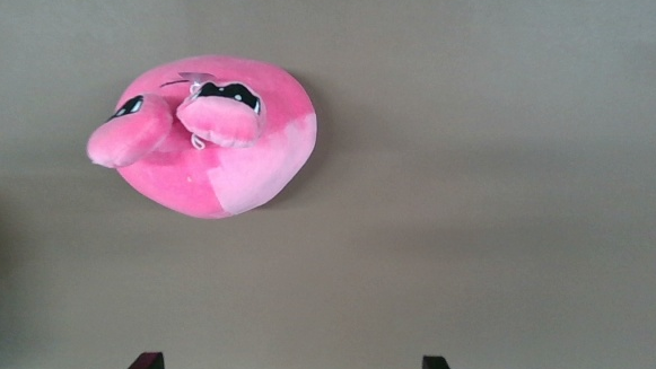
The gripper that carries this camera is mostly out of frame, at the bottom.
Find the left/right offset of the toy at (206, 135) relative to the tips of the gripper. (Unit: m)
0.067 left
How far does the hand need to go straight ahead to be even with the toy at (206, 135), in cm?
13.3
